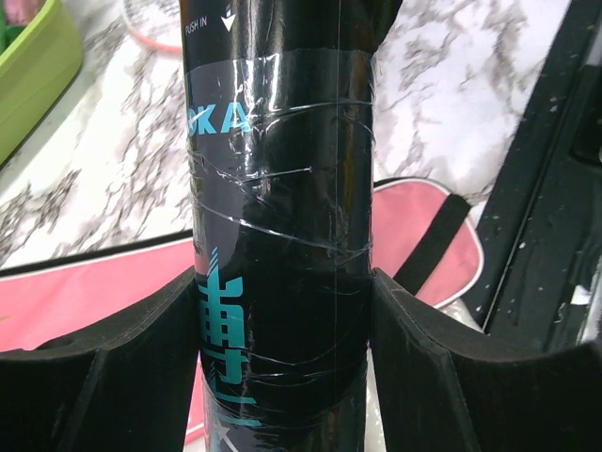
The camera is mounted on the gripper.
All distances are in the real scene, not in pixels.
Find the distance between the spot at 330,296 and the spot at 220,137.
55 mm
Find the depth of the spot at 229,40.
96 mm
Any idea how far the spot at 254,285 is from the spot at 229,40?
66 mm
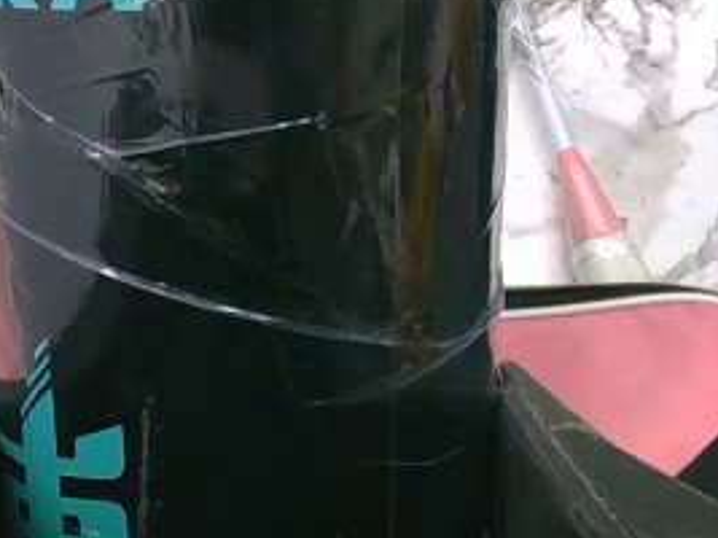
Find the distance between the spot at 676,12 and the spot at 703,310.
178 mm
Find the depth of the spot at 133,356.
104 mm
Any idea how far the spot at 471,490 is from the spot at 133,356?
44 mm
